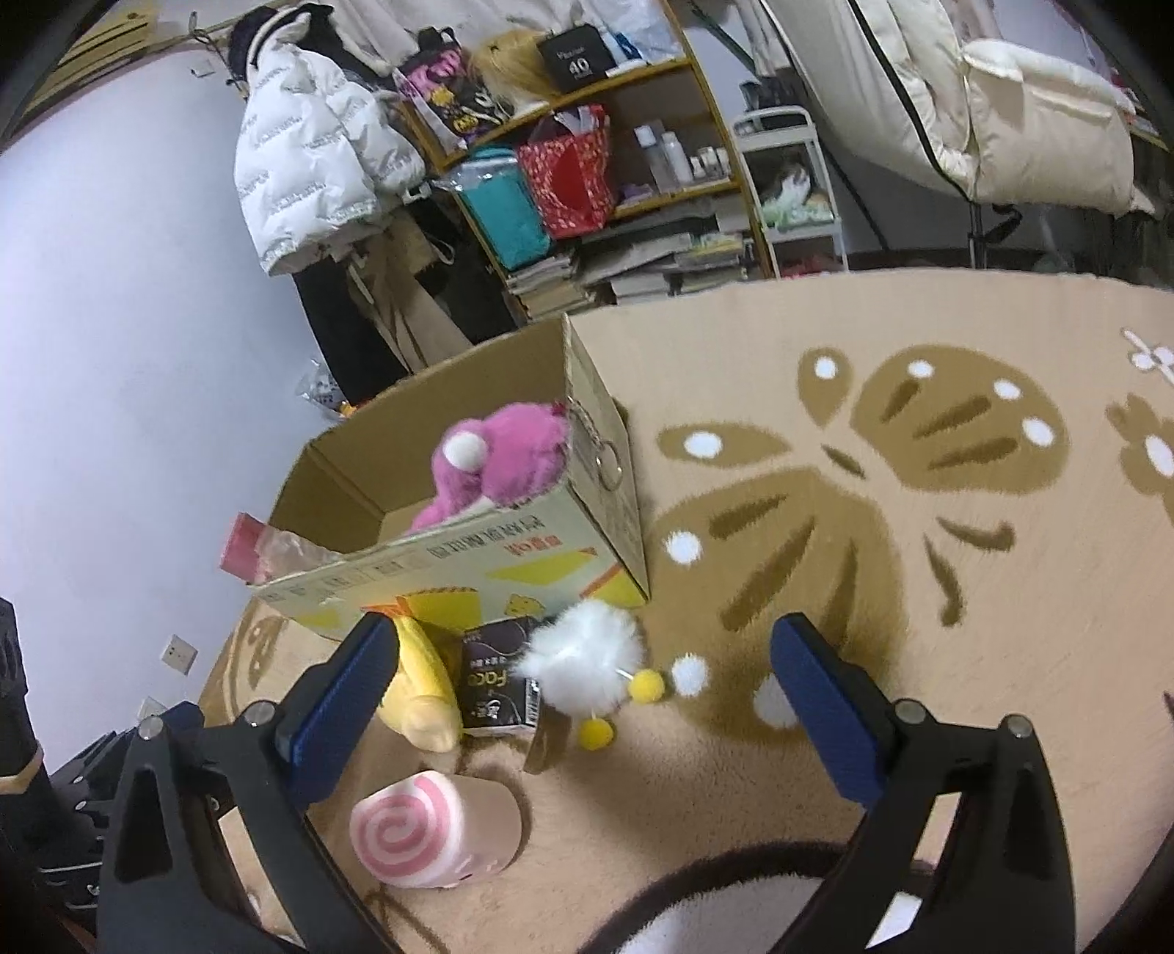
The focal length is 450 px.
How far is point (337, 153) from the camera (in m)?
0.676
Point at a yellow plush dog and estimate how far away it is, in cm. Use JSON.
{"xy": [422, 690], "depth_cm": 19.3}
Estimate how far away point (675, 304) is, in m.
0.490
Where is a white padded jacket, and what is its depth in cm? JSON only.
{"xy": [323, 154], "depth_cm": 66.1}
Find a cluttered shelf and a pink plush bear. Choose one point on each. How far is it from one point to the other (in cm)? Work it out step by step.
Cluttered shelf: at (609, 169), depth ≈ 87.8 cm
Pink plush bear: at (499, 459), depth ≈ 18.2 cm
Gap across the image ≈ 74.5 cm
Depth gap = 87.8 − 18.2 = 69.6 cm
Straight-line distance = √(gap across the image² + depth gap²) = √(74.5² + 69.6²) = 102.0 cm
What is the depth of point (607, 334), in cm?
49.6
